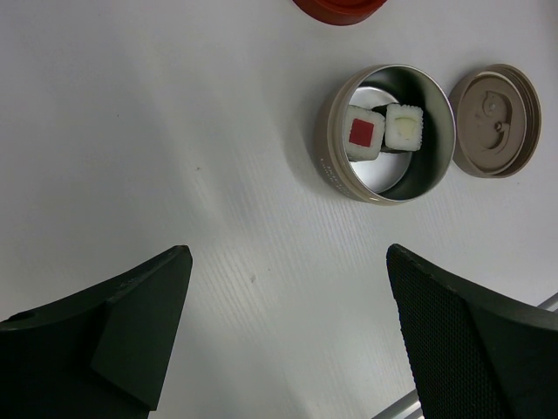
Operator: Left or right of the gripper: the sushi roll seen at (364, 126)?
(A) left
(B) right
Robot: (B) right
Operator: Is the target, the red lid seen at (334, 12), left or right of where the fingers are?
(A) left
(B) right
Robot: (B) right
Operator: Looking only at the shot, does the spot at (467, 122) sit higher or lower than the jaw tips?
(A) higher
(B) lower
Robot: (A) higher
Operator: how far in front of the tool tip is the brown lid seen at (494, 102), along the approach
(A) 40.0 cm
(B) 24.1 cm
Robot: (B) 24.1 cm
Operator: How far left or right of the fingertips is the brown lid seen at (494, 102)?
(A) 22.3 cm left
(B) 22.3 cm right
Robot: (B) 22.3 cm right
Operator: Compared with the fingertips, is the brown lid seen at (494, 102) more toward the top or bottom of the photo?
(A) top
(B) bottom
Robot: (A) top
